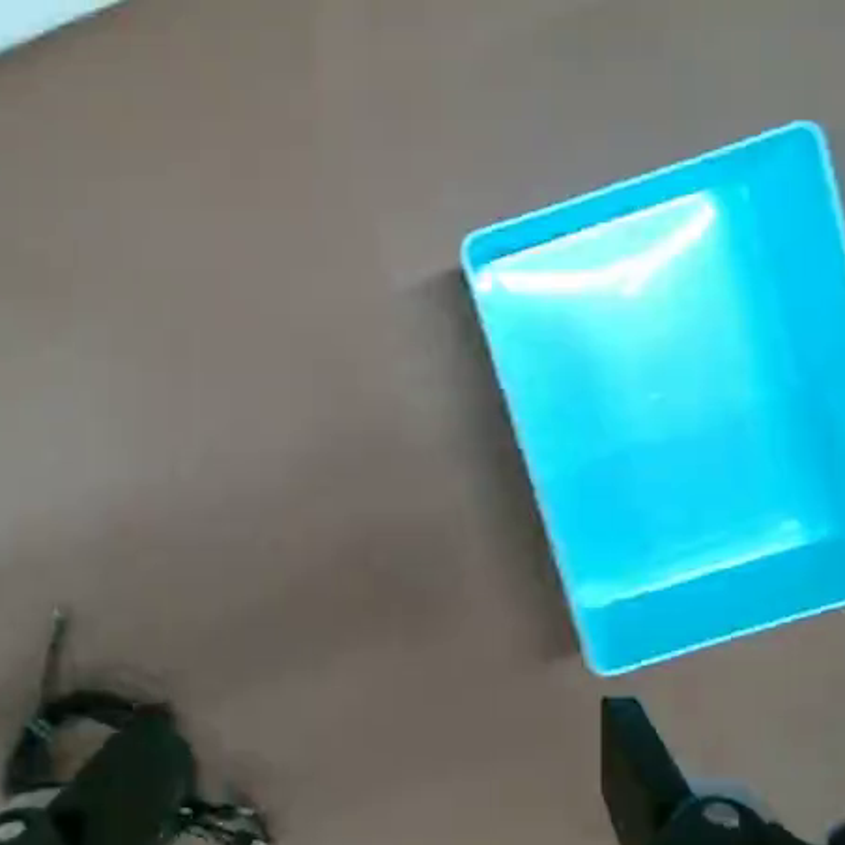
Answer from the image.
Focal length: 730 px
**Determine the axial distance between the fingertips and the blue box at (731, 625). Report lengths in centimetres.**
35.6

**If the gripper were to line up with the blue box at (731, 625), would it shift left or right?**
right

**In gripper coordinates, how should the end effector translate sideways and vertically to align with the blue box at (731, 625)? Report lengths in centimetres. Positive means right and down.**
(22.3, 11.3)

